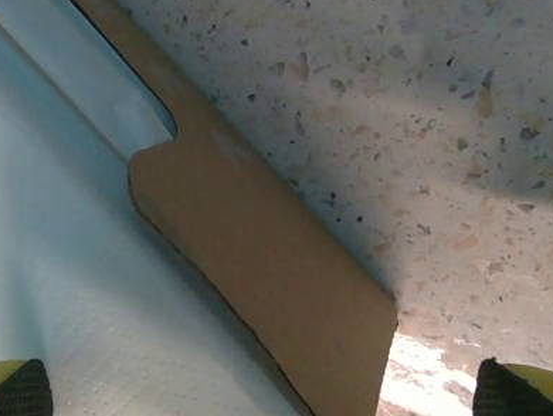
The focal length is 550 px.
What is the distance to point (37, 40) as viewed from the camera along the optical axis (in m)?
0.090

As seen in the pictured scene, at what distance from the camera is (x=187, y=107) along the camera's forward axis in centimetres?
12.1

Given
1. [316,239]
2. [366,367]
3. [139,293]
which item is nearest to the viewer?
[139,293]

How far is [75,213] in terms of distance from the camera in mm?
79

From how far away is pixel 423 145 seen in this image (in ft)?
0.406

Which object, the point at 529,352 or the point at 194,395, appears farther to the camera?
the point at 529,352

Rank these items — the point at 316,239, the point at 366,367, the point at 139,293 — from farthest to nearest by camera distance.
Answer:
the point at 316,239, the point at 366,367, the point at 139,293

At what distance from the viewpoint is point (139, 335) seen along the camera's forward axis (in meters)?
0.082

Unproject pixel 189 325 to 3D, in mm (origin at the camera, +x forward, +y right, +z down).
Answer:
(78, -12, 17)

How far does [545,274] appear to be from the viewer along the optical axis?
4.90 inches

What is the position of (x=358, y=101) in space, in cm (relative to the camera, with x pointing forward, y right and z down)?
(12.5, 1.8, -2.4)

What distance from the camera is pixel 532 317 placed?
0.421 ft

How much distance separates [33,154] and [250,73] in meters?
0.064

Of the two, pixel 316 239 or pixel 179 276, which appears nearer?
pixel 179 276

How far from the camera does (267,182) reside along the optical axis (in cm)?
12.7

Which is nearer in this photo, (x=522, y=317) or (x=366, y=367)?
(x=366, y=367)

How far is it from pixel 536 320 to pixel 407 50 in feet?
0.221

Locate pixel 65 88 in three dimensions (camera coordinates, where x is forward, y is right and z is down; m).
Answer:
(0.088, -0.034, -0.019)

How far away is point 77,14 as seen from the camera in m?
0.104

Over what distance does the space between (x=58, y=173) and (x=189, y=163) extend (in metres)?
0.028

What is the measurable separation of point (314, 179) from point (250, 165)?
0.68 inches

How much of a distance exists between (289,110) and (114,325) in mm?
68

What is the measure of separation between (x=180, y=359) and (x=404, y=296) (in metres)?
0.071
